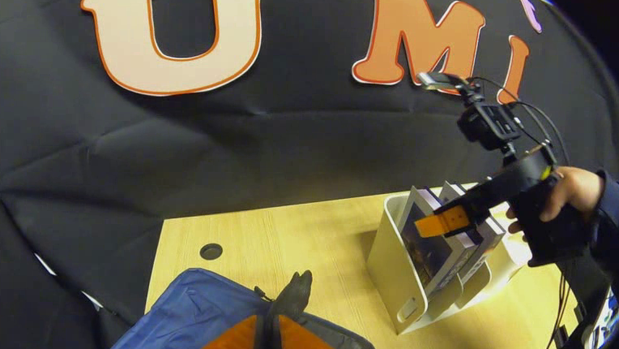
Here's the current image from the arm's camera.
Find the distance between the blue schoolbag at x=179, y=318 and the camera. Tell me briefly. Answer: Looking through the camera, the blue schoolbag at x=179, y=318 is about 283mm away.
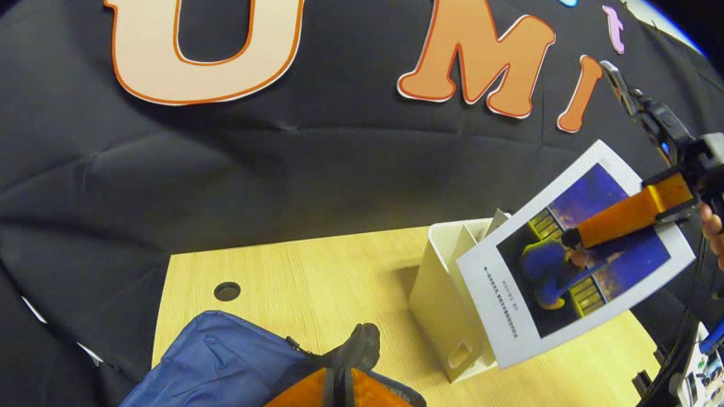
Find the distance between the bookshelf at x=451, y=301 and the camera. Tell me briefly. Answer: Looking through the camera, the bookshelf at x=451, y=301 is about 394mm away.
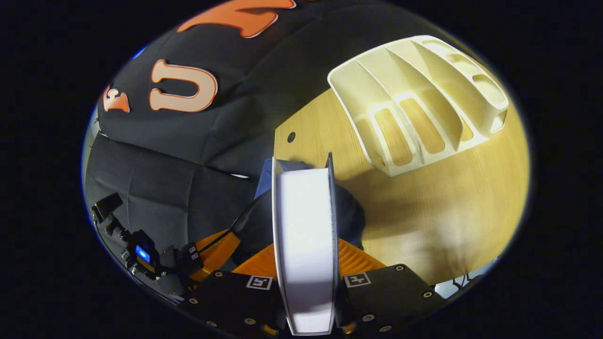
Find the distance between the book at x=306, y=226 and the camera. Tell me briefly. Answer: Looking through the camera, the book at x=306, y=226 is about 90mm away.
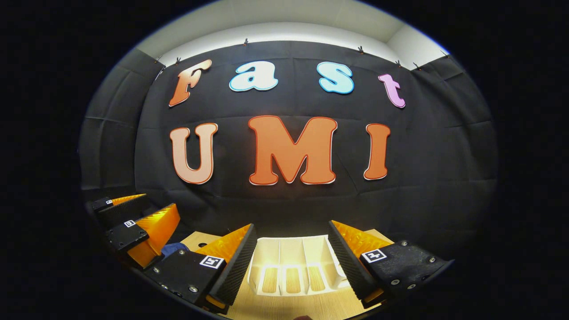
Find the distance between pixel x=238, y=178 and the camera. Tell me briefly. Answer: Looking through the camera, pixel x=238, y=178 is about 561mm away.
